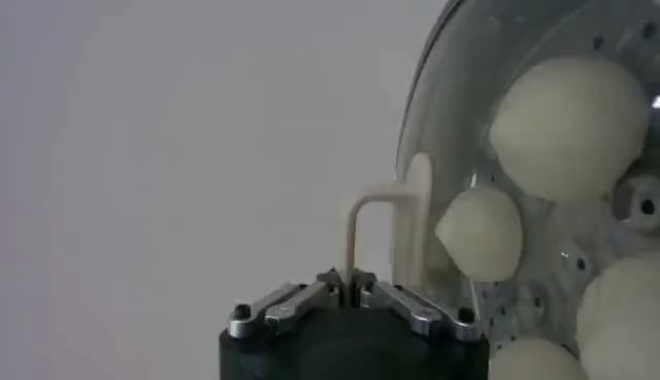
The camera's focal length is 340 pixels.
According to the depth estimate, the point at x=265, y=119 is 46.8 centimeters from the camera.
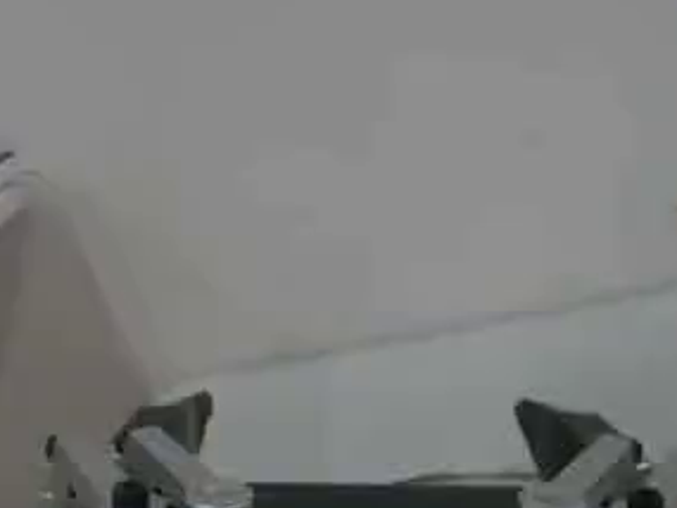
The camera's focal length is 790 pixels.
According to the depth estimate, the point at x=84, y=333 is 71.2 centimeters from the camera.
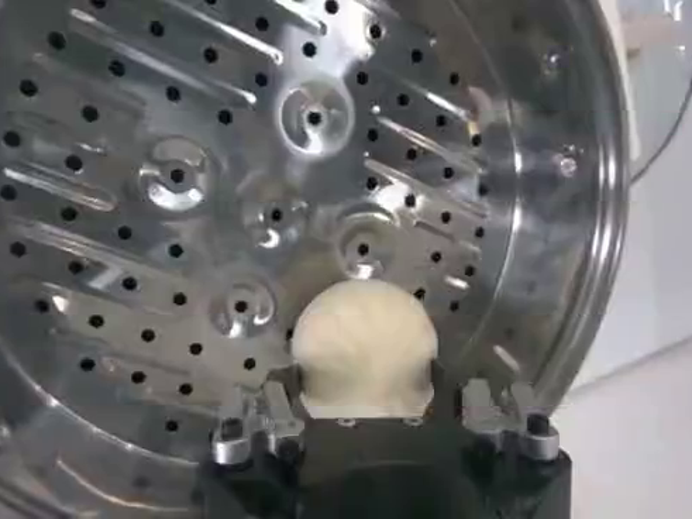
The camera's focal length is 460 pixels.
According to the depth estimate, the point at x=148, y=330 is 23.7 centimeters from the camera.
